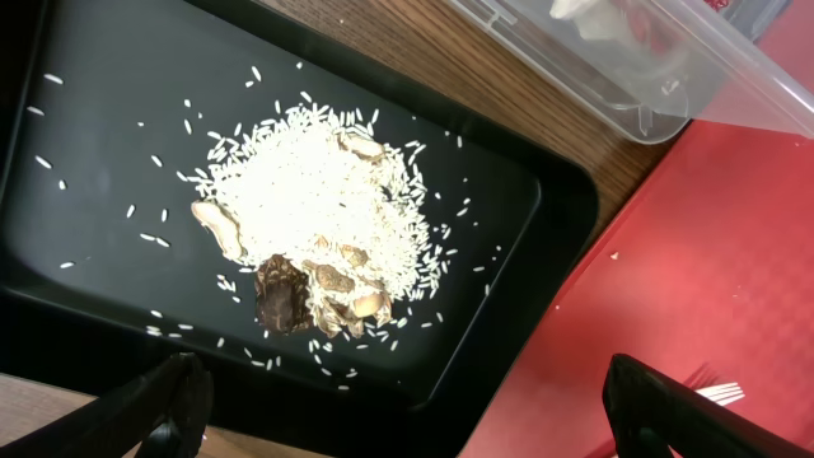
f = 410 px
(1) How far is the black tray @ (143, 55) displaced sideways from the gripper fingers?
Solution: 11.8 centimetres to the left
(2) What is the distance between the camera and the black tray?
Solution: 18.3 centimetres
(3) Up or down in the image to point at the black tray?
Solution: up
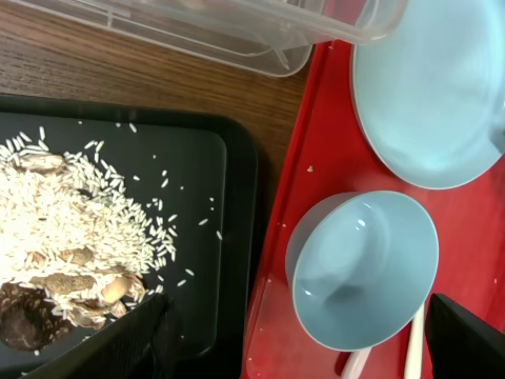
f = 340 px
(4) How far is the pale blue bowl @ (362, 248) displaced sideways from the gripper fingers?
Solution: 4.9 centimetres to the right
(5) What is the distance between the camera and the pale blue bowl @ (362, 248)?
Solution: 28.2 centimetres
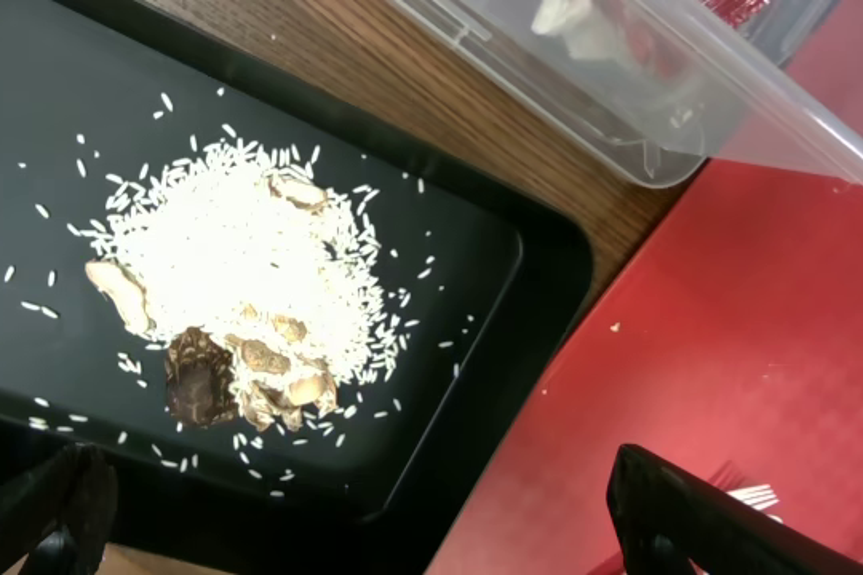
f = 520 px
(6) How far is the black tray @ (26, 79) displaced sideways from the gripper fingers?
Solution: 12.0 centimetres to the left
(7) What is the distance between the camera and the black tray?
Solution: 18.4 centimetres
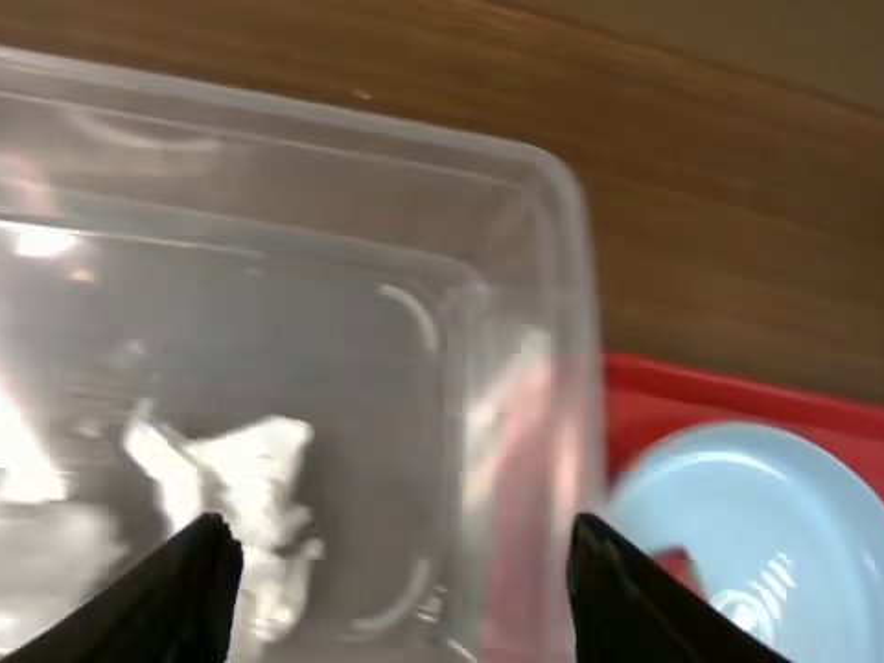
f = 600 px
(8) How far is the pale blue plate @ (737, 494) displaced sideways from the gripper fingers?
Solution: 16.1 centimetres to the right
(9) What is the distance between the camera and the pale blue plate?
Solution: 28.5 centimetres
